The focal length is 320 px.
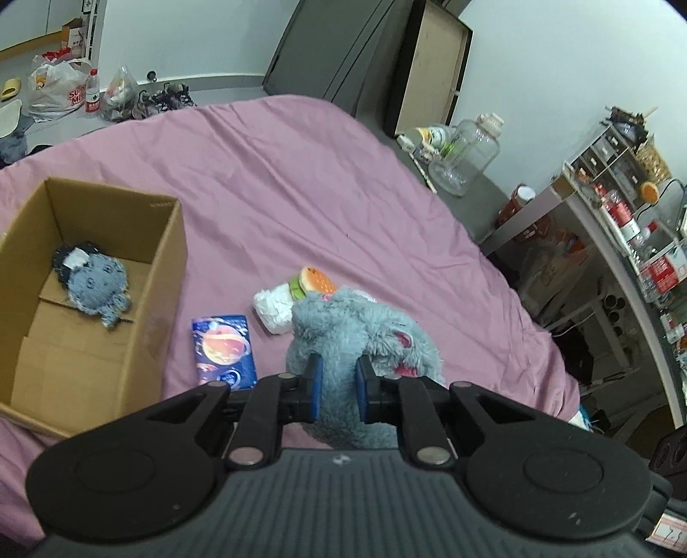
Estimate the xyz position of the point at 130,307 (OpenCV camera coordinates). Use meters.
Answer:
(-0.191, 0.018, 0.248)

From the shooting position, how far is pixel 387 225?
0.48 meters

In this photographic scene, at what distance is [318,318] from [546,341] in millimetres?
548

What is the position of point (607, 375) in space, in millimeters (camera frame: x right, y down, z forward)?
(860, 282, 729)

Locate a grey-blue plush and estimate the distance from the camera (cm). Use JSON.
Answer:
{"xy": [93, 286], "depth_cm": 22.0}

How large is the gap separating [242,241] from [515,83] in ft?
3.18

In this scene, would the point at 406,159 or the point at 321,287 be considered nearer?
the point at 321,287

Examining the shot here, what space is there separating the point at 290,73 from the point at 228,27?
40.8cm

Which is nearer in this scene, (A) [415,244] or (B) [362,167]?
(A) [415,244]

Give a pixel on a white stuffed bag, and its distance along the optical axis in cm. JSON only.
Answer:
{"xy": [272, 306], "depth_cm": 28.9}

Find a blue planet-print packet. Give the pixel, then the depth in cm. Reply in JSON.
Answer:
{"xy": [222, 345], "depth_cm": 25.3}

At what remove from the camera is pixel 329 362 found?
0.453ft

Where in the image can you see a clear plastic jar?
[465, 161]

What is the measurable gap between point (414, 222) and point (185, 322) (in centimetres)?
38.2

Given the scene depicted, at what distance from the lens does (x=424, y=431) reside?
0.227 ft

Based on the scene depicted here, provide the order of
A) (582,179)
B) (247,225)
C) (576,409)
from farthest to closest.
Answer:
(582,179)
(576,409)
(247,225)

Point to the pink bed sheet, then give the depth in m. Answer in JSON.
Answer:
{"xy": [279, 192], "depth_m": 0.411}

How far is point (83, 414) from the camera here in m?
0.18

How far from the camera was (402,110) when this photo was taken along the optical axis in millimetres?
707

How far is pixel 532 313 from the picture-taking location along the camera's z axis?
2.683ft

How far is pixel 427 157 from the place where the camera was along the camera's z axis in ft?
2.42

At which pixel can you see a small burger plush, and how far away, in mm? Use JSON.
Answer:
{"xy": [312, 279], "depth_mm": 309}

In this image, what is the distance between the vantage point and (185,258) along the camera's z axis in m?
0.27
